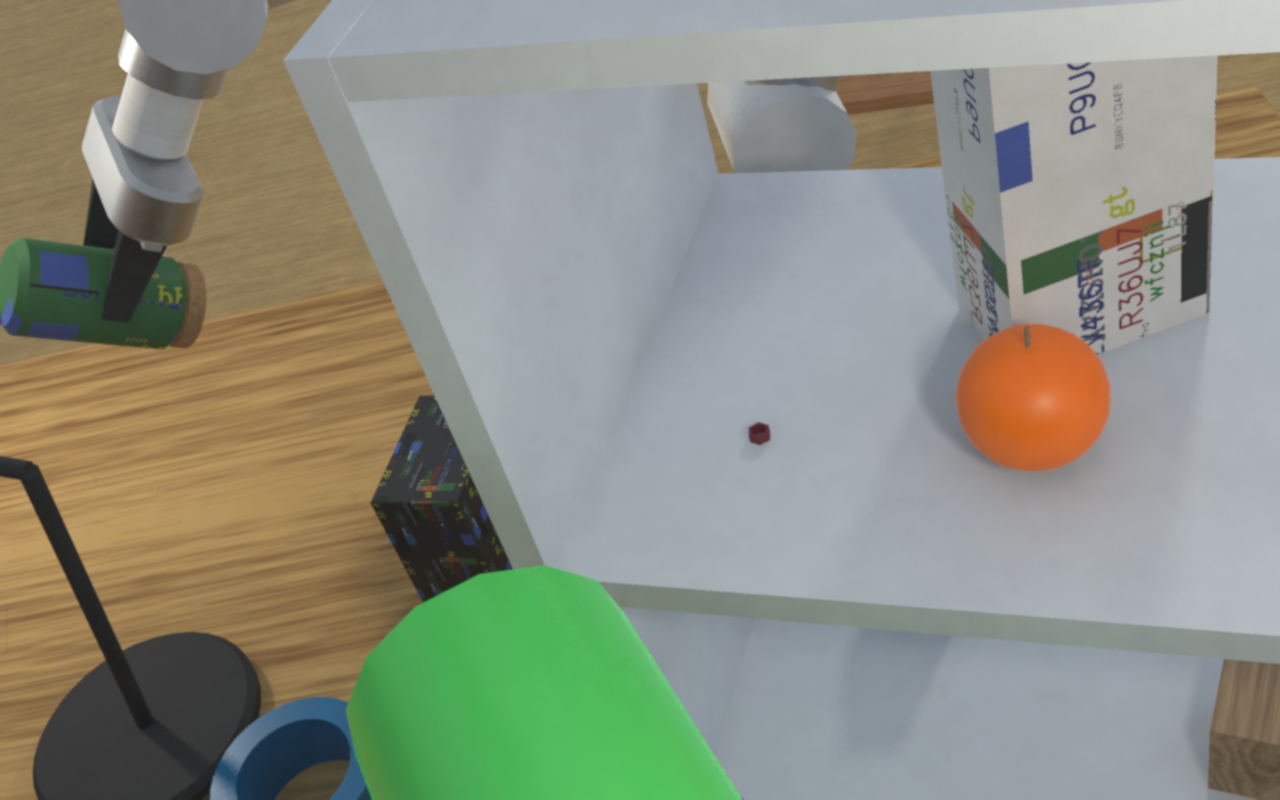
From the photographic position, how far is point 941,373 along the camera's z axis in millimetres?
693

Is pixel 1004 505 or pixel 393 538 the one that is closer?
pixel 1004 505

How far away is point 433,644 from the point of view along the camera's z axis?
0.46m

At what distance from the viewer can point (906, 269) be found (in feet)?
2.48

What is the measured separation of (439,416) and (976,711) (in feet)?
1.28

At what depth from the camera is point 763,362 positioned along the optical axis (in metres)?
0.73

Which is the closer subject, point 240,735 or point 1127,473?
point 1127,473

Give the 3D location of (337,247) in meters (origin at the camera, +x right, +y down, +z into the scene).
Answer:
(-0.605, -0.305, 2.915)

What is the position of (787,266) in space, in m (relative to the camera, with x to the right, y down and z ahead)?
(0.079, -0.072, 0.781)

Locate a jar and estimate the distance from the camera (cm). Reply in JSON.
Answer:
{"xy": [77, 293], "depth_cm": 101.4}

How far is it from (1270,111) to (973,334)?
27.20 inches

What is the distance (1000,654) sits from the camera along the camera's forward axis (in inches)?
35.08

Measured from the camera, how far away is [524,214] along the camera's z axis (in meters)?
0.62

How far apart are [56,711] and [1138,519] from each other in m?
0.78

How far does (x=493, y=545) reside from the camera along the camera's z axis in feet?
3.15

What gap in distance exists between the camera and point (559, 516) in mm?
664

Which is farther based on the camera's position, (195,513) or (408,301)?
(195,513)

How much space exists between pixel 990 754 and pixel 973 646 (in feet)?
0.26
